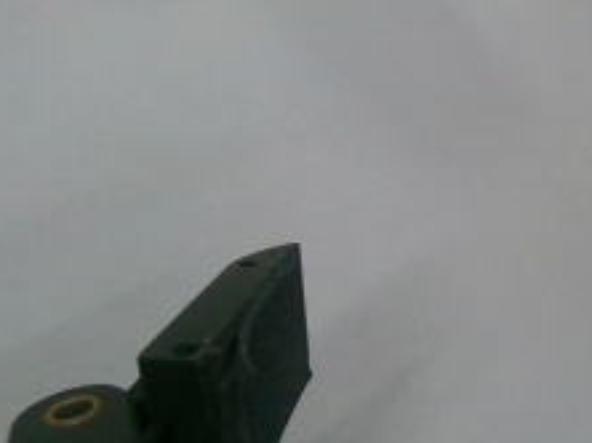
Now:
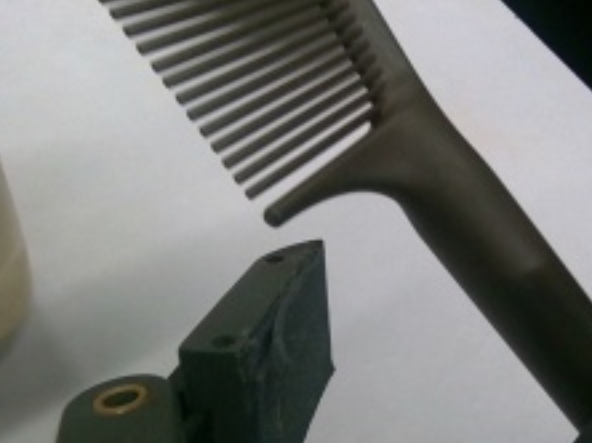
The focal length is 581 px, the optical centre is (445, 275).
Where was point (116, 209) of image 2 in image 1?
out of view
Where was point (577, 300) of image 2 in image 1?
moved
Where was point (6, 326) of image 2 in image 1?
out of view
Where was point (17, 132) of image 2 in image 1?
out of view
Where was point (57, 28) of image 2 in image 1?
out of view
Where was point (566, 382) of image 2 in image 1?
moved
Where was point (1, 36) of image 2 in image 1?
out of view
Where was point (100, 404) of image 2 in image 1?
on the gripper
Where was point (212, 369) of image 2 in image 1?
on the gripper
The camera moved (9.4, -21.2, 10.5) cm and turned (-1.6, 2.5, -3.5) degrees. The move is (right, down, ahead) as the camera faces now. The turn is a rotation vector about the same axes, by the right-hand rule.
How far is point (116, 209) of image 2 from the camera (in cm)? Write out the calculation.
Same point in image 1: out of view, so can't triangulate
Depth ~ 22.0 cm
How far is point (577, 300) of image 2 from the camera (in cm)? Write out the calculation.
Same point in image 1: it moved, so can't triangulate
Depth ~ 11.0 cm
